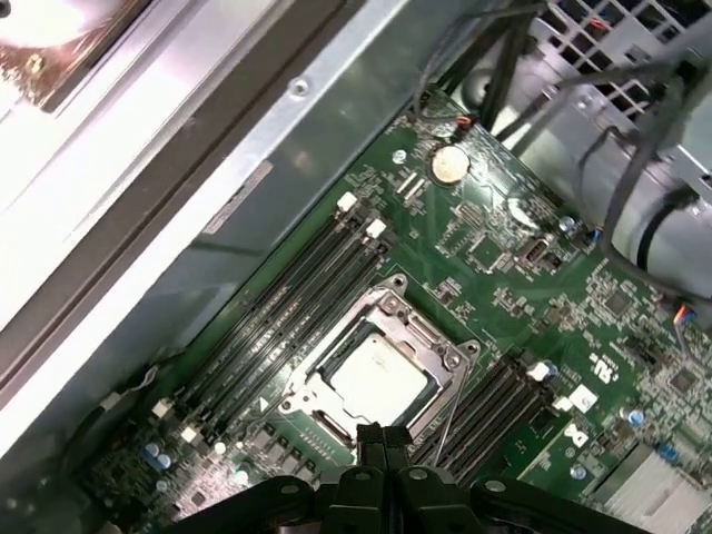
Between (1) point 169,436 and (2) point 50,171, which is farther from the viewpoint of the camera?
(2) point 50,171

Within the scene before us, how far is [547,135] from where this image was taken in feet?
0.85

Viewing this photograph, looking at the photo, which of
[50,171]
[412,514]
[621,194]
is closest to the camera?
[412,514]

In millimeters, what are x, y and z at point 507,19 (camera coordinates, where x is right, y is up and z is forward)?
(88, 148, 254)

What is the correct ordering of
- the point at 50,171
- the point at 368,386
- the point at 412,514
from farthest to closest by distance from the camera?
the point at 50,171 > the point at 368,386 > the point at 412,514

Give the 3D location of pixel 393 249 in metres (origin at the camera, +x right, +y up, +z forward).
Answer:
(0.021, 0.013, 0.247)

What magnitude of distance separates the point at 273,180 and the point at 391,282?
0.355ft

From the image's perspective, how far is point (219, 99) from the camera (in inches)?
3.81

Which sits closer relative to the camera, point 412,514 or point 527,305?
point 412,514

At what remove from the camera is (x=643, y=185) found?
259 millimetres

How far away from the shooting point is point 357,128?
0.674ft

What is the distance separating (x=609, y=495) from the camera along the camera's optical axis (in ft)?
0.79

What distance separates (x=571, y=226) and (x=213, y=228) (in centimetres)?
19.6

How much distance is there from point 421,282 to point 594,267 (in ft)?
0.32

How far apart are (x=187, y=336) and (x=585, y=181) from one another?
0.24 meters

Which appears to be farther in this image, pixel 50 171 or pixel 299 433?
pixel 50 171

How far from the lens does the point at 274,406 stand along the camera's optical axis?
0.810 feet

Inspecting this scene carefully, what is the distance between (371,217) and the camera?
24.4 centimetres

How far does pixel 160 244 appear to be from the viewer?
0.10 metres

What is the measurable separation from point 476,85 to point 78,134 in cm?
24.5

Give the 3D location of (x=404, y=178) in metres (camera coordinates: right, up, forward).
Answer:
(0.027, 0.053, 0.247)

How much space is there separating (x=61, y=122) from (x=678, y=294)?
1.227 feet

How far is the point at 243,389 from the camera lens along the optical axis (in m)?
0.25
